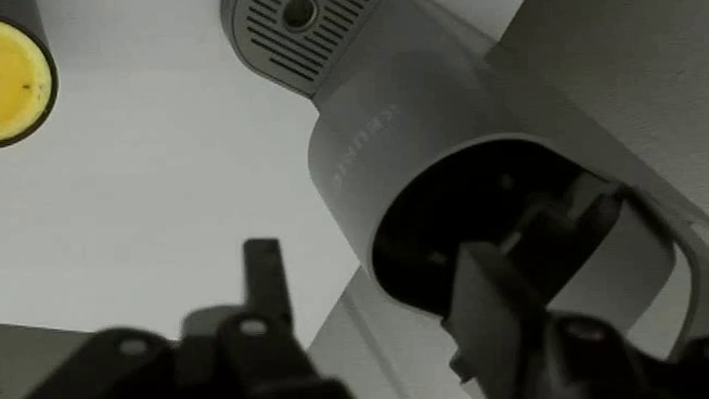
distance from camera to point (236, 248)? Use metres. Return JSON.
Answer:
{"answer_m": 0.733}
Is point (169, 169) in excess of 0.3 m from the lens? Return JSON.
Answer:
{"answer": true}
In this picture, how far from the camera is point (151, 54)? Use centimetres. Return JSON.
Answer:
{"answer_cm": 58.0}
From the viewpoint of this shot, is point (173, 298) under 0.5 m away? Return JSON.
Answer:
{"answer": false}
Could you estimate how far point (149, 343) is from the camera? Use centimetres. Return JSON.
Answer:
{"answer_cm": 11.6}
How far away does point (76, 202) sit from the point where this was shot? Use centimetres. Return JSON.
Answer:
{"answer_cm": 63.4}
